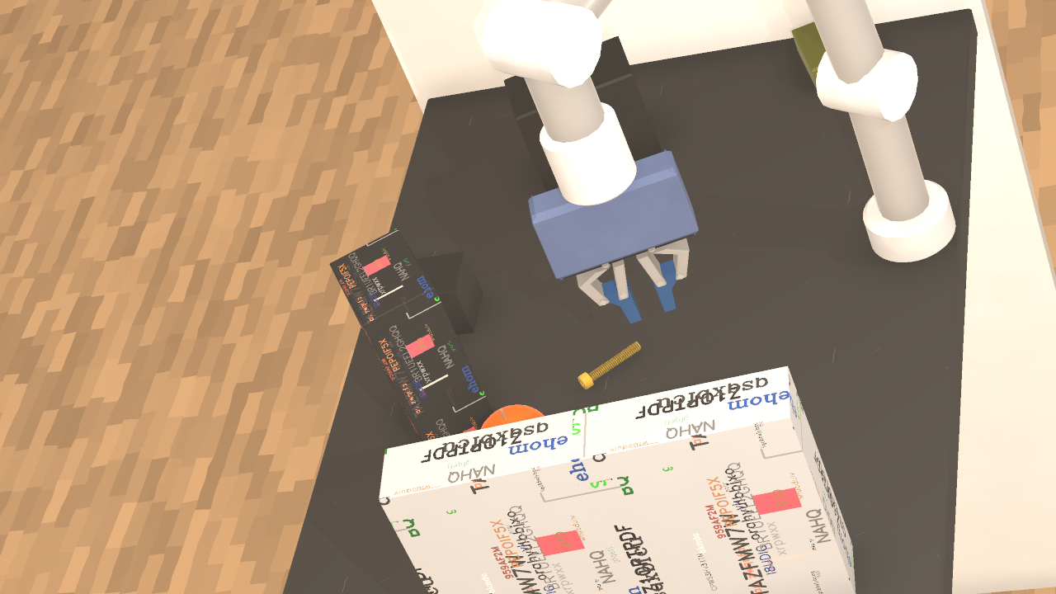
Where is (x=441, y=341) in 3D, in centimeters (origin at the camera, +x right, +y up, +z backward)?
(-6.7, -3.4, -191.9)

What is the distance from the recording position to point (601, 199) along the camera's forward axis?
166.6 centimetres

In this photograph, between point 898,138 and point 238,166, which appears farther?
point 238,166

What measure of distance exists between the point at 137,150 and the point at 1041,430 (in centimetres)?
186.7

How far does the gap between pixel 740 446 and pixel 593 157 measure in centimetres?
21.6

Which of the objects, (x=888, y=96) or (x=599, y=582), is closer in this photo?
(x=599, y=582)

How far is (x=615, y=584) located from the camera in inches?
68.76

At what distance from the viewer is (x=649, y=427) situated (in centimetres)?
166.4

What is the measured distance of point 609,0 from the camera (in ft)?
5.340

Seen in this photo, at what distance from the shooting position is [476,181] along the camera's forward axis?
2.248 m

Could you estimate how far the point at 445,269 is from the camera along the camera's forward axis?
2087 millimetres

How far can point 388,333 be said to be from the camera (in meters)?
1.896

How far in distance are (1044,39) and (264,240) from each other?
116.9 cm

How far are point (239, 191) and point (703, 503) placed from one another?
7.205 ft

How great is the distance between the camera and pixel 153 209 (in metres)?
3.828

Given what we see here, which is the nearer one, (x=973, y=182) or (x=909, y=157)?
(x=909, y=157)

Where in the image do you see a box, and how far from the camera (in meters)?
(412,337), 1.907 meters

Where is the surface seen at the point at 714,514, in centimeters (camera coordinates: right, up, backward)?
(12.8, -14.9, -169.4)
